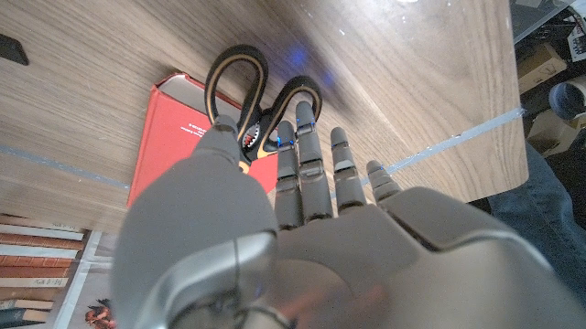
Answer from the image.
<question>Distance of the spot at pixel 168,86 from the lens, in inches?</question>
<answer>about 7.0 in</answer>
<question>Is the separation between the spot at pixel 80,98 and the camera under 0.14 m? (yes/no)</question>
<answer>no</answer>
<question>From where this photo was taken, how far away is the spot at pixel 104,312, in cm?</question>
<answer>about 43.5 cm</answer>
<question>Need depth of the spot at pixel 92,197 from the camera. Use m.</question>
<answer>about 0.359 m</answer>
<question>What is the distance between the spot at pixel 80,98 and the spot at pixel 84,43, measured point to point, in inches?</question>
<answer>about 2.5 in</answer>
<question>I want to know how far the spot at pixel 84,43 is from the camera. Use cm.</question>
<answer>about 16.5 cm</answer>
